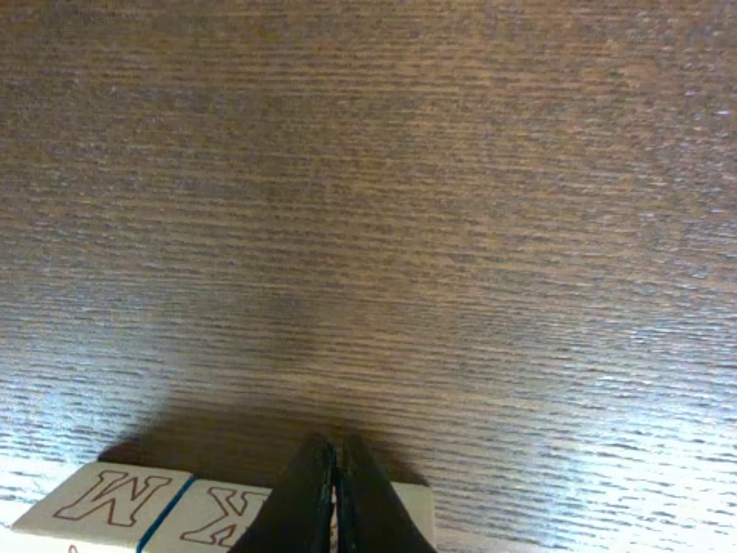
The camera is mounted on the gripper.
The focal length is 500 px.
### Where does the block @ (95, 515) sit laterally compared with the fingertips? Give it in centimeters. Just the number. Use signs: + is right.
-5.3

### How far ahead along the tool axis is the block @ (95, 515) from the TCP? Give it in centimeters. Just the number.
0.7

